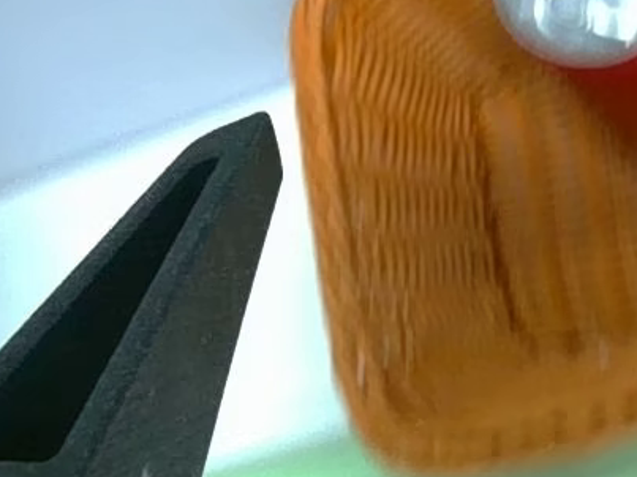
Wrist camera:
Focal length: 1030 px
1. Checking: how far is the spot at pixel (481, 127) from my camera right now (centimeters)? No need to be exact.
43 centimeters
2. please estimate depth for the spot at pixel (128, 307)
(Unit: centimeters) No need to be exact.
10 centimeters
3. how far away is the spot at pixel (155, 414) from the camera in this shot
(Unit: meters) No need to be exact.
0.09 meters
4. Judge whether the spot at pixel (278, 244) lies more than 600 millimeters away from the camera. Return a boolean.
false
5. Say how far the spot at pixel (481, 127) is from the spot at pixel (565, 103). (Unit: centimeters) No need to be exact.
4 centimeters
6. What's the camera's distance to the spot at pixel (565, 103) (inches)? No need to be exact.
16 inches
